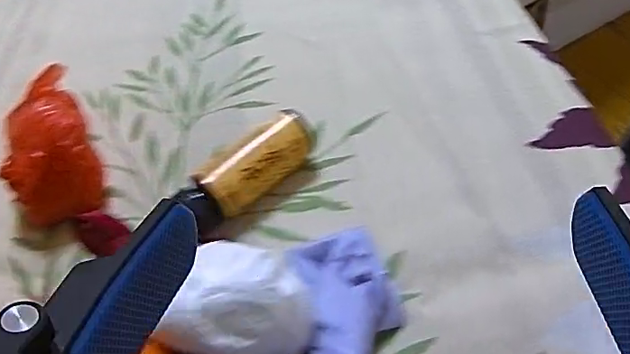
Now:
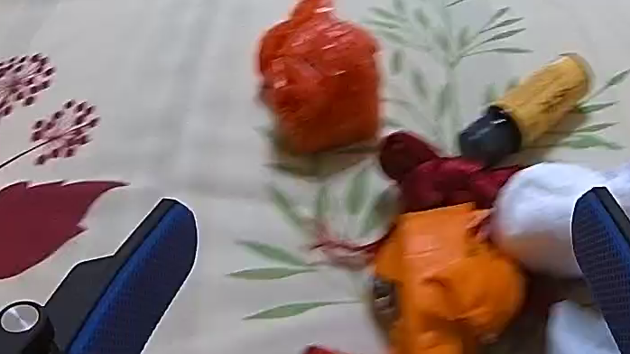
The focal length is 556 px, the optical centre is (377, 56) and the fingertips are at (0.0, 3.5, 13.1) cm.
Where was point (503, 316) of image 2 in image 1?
out of view
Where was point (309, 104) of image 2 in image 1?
[23, 185]
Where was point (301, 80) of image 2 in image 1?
[15, 162]
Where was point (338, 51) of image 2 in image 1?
[41, 134]
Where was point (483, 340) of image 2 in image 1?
out of view
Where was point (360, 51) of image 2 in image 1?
[63, 131]
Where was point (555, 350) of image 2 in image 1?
out of view
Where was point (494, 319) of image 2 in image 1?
out of view
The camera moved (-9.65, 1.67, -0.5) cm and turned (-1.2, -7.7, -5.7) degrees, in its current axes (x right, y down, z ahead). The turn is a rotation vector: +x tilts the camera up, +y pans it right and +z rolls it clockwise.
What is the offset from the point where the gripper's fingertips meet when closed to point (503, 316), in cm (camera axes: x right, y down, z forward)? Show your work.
In image 1: out of view, so can't triangulate
Depth by eye ≈ 14.3 cm
Right of the camera ≈ 3.6 cm
Down from the camera ≈ 7.4 cm
From the fingertips = (right, down, depth) − fingertips = (3.6, 7.4, 14.3) − (0.0, 3.5, 13.1) = (3.6, 3.9, 1.2) cm
Between the fingers? no
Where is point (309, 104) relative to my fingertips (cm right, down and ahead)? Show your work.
In image 1: (23, 185)
Lens distortion: too large to triangulate
Depth by eye ≈ 21.4 cm
Right of the camera = (x − centre x) × depth ÷ focal length = (309 − 377) × 21.4 ÷ 556 = -2.6 cm
Down from the camera = (y − centre y) × depth ÷ focal length = (104 − 56) × 21.4 ÷ 556 = 1.8 cm
From the fingertips = (right, down, depth) − fingertips = (-2.6, 1.8, 21.4) − (0.0, 3.5, 13.1) = (-2.6, -1.7, 8.3) cm
Between the fingers? no
